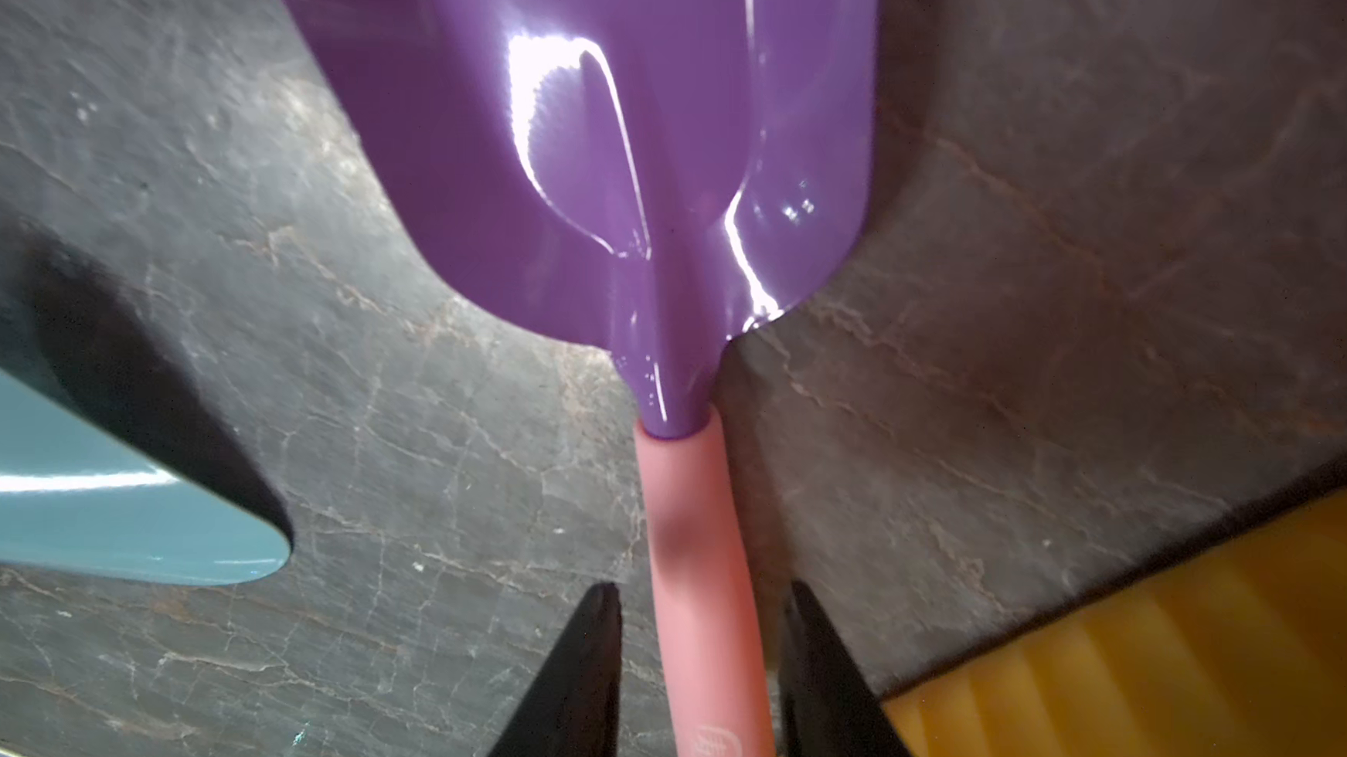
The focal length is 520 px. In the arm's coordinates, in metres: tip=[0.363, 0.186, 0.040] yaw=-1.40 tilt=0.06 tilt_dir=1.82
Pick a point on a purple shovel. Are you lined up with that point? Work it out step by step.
Purple shovel: pixel (591, 42)
Spot straight below the gripper: (698, 567)
Error right in the picture ≈ -0.016 m
Error up in the picture ≈ 0.087 m
Picture right, in the arm's axes = (cos(yaw), sin(yaw)) = (cos(-1.40), sin(-1.40)) = (0.170, -0.985)
Picture up, in the arm's axes = (-sin(yaw), cos(yaw)) = (0.985, 0.170)
Move = error right * picture right + error up * picture up = -0.016 * (0.170, -0.985) + 0.087 * (0.985, 0.170) = (0.083, 0.031) m
New position = tip + move = (0.363, 0.186) + (0.083, 0.031) = (0.446, 0.217) m
Distance to move = sqrt(0.083^2 + 0.031^2) = 0.089 m
Lined up (within 0.02 m)? 0.089 >= 0.02, so no
